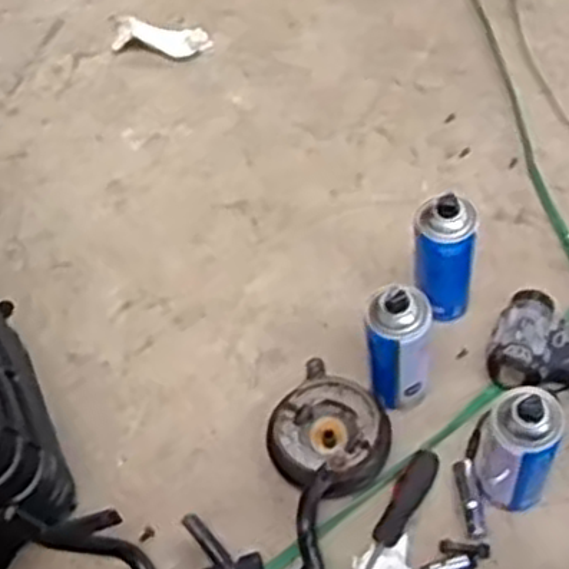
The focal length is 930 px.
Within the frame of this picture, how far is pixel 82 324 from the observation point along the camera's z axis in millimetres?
1099

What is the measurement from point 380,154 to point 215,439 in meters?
0.455

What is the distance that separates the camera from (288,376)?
105.0cm

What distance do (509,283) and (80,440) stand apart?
0.514m

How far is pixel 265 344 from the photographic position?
3.517ft

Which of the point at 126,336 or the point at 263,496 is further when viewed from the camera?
the point at 126,336

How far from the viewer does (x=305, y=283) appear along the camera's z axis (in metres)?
1.115

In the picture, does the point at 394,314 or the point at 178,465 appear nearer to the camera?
the point at 394,314

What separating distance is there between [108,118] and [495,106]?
1.730ft

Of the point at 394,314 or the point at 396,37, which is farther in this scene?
the point at 396,37

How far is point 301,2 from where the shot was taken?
1.396 metres

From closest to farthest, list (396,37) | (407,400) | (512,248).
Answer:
1. (407,400)
2. (512,248)
3. (396,37)

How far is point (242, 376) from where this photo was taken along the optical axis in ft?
3.428

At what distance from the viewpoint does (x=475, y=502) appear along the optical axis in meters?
0.922

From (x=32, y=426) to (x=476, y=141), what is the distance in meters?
0.661

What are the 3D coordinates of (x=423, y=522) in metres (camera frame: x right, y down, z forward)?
(0.141, 0.242, 0.938)

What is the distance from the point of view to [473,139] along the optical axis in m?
1.210

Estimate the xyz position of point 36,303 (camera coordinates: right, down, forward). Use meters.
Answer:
(-0.295, 0.023, 1.121)

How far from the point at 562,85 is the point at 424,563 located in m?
0.678

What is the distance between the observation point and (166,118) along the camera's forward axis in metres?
1.283

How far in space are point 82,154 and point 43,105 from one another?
110 mm

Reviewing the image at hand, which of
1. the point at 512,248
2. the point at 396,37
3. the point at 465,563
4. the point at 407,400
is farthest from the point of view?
the point at 396,37

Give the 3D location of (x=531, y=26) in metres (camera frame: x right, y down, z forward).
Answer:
(0.343, -0.358, 1.301)
